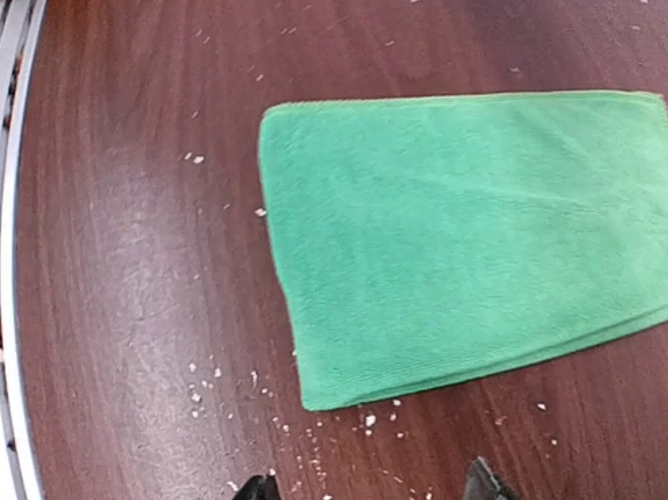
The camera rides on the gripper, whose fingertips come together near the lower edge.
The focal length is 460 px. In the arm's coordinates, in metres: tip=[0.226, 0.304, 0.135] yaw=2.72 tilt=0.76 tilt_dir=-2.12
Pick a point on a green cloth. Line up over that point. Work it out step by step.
Green cloth: pixel (471, 237)
Going straight down, the gripper lands at: (344, 450)
Error right in the image ≈ 0.067 m
Error up in the image ≈ 0.106 m
Image right, in the arm's axes = (cos(yaw), sin(yaw)) = (cos(2.72), sin(2.72)) = (-0.912, 0.409)
Image up, in the arm's axes = (-sin(yaw), cos(yaw)) = (-0.409, -0.912)
Move = error right × image right + error up × image up = 0.067 × (-0.912, 0.409) + 0.106 × (-0.409, -0.912) = (-0.104, -0.069) m
Target = tip + move = (0.226, 0.304) + (-0.104, -0.069) = (0.122, 0.235) m
Distance to move = √((-0.104)² + (-0.069)²) = 0.125 m
Lined up already (within 0.02 m)? 0.125 ≥ 0.02, so no
